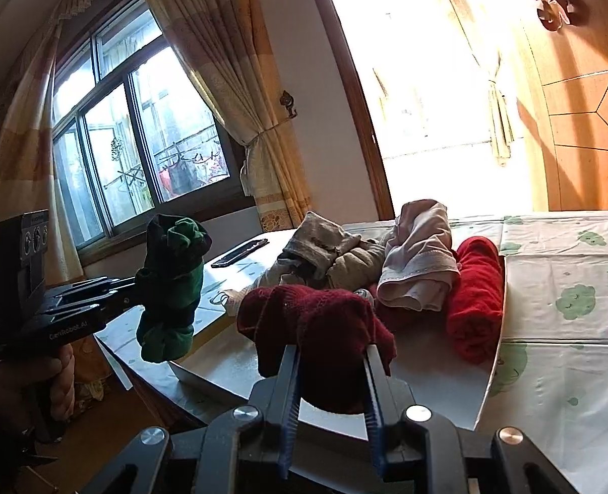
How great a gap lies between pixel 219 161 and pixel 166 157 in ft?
1.192

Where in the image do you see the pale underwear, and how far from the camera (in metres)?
(419,254), 0.258 metres

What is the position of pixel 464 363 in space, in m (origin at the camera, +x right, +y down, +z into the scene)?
(0.124, 0.089, 0.204)

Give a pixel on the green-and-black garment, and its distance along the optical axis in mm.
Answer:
(173, 289), 275 mm

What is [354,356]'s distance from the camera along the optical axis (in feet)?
0.339

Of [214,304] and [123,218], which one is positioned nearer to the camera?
[214,304]

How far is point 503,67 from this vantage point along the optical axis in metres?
1.890

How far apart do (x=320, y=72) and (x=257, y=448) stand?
52.37 inches

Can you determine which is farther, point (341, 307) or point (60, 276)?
point (60, 276)

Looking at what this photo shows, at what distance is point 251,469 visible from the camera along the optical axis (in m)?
0.061

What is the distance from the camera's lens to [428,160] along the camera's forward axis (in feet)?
7.978

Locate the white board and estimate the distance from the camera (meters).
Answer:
[450, 381], 0.192 meters

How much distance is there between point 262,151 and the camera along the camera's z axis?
122.1 cm

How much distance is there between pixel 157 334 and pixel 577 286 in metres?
0.443

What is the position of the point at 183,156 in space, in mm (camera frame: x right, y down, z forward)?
(-653, -494, 1534)

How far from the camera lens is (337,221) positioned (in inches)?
52.48

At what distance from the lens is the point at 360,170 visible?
124.4 cm

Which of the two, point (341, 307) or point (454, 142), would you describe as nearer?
point (341, 307)

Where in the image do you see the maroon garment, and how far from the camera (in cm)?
(318, 324), 10.9 cm

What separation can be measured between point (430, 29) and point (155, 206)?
8.209 feet

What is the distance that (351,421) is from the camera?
0.620ft
